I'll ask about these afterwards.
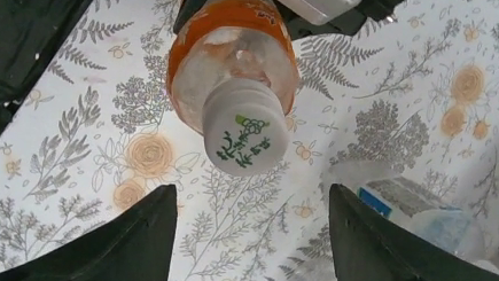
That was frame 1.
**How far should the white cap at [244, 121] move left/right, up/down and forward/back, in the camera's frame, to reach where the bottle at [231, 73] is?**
Left by 0.2 in, up by 0.7 in and forward by 0.9 in.

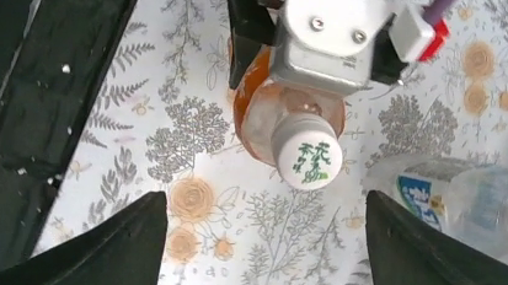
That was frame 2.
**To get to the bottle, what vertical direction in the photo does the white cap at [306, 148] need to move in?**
Down.

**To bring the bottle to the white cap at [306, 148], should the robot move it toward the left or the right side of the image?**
Left.

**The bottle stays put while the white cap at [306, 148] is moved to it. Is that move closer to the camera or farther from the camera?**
Farther.

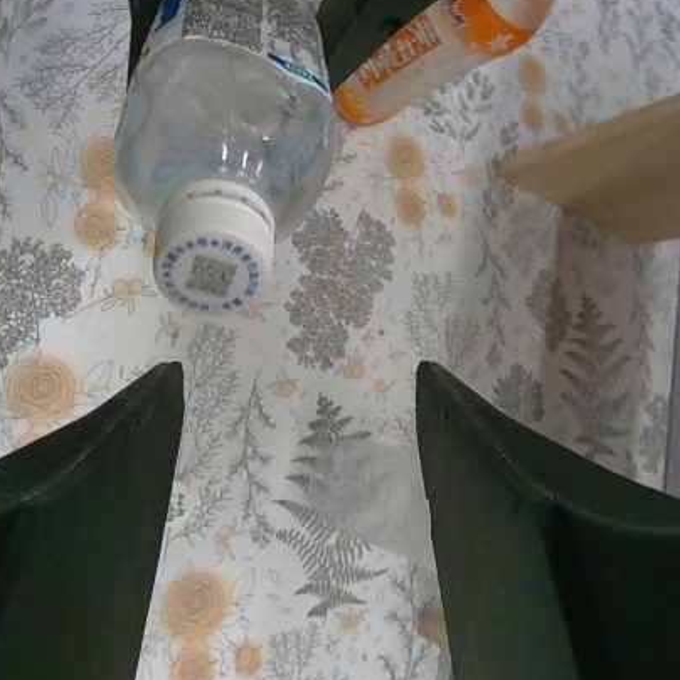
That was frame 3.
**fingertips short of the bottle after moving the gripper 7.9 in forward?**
Yes.

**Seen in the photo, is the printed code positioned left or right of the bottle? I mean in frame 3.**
Left.

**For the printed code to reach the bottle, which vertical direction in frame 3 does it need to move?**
Up.

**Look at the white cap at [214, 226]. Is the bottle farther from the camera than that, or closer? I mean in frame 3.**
Farther.

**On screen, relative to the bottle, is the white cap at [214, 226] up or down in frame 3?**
Down.

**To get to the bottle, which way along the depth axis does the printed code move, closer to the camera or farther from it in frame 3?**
Farther.

